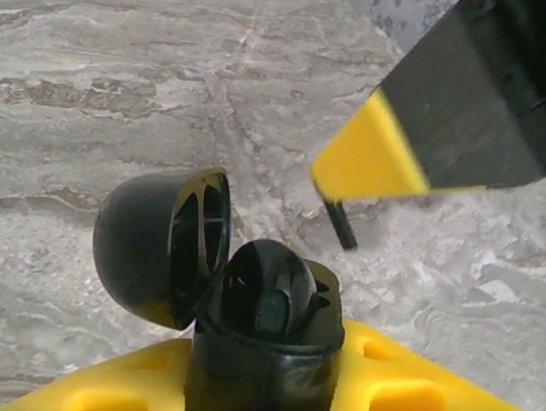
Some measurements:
Question: Depth reading at the lid at (159,247)? Give it in millimetres. Tell me briefly.
Answer: The depth is 68 millimeters.

Question: Point (200,399): less than 200 millimeters from camera?
Answer: yes

Question: Depth estimate for point (215,100), please. Give it in millimetres. Tell me briefly.
Answer: The depth is 436 millimeters.

Question: Work out how far point (240,328) is from the camera's viewpoint. Give it in millimetres. Tell me briefly.
Answer: That's 67 millimeters.

Question: How far off is point (230,371) from whoever took this picture? Give it in millimetres. Tell me briefly.
Answer: Close to 66 millimeters.

Question: How far back from point (509,89) is point (199,141) along the optical axis? Give it in millimetres. Tell me briefly.
Answer: That's about 248 millimeters.

Question: Tell me how far it is between the lid at (159,247) and point (509,89). Give it in millimetres. Tell me briefly.
Answer: roughly 118 millimeters

